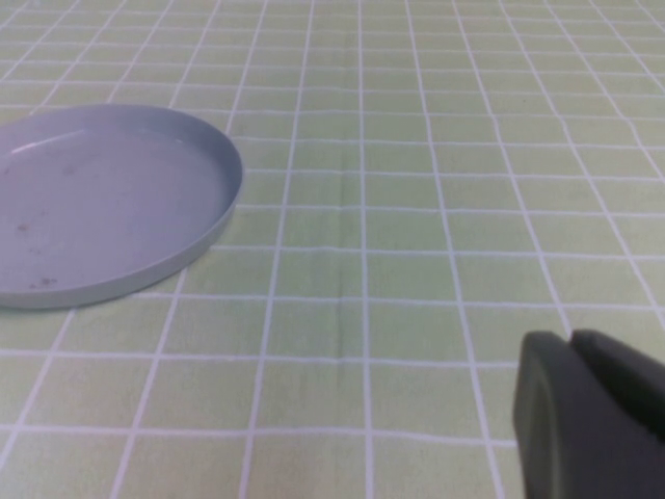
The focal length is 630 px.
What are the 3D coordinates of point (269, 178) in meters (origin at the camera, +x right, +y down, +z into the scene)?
(-0.043, -0.060, 0.447)

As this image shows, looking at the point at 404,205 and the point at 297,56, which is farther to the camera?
the point at 297,56

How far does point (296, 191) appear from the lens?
17.11 inches

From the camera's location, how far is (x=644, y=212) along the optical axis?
420mm

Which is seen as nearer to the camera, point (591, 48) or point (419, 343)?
point (419, 343)

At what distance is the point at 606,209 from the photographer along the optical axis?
16.63 inches

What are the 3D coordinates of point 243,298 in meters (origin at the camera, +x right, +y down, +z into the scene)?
(-0.048, 0.020, 0.350)

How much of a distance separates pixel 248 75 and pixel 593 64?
0.329 meters

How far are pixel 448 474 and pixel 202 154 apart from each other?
296mm

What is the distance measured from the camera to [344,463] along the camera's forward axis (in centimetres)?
27.2

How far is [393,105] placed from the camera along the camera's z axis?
1.770 ft

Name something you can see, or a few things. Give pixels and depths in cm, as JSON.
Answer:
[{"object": "grey-blue plate", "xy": [104, 199], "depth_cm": 42.4}]

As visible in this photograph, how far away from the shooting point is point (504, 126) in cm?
51.2

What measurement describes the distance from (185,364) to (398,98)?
0.333 meters

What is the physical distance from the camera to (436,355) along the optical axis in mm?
320

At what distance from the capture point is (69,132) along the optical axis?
48.7 cm

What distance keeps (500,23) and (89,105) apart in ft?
1.466

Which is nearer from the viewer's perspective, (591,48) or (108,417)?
(108,417)
